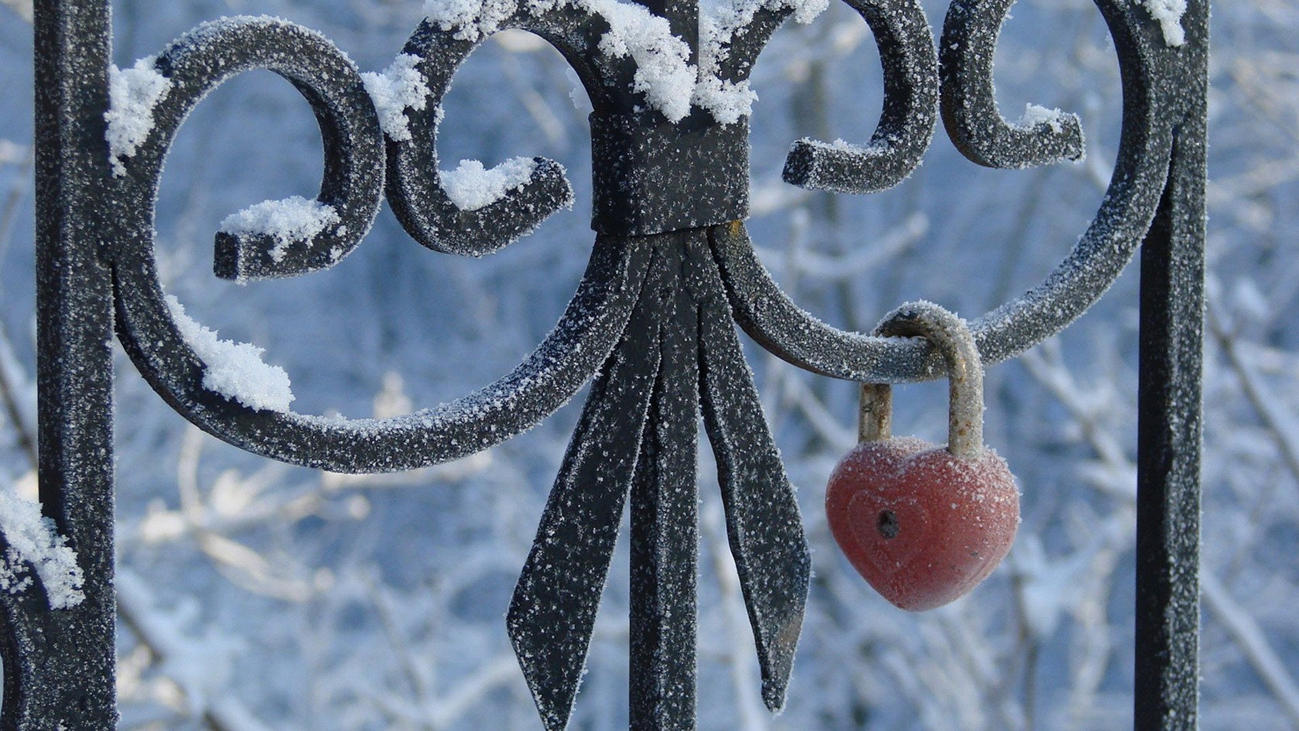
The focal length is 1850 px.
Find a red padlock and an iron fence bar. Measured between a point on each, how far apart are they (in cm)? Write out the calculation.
Red padlock: pixel (924, 484), depth ≈ 46.2 cm
Iron fence bar: pixel (668, 515), depth ≈ 43.6 cm
Offset in the image plane ≈ 6.4 cm
Depth offset = 46.2 − 43.6 = 2.6 cm
Total distance = √(offset in the image plane² + depth offset²) = √(6.4² + 2.6²) = 6.9 cm
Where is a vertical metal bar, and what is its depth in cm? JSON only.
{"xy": [1170, 447], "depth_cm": 52.8}
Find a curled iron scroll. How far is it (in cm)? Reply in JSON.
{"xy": [355, 217], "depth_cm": 39.2}
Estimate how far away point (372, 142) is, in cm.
39.2
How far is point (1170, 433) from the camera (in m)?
0.527
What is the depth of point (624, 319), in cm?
42.8
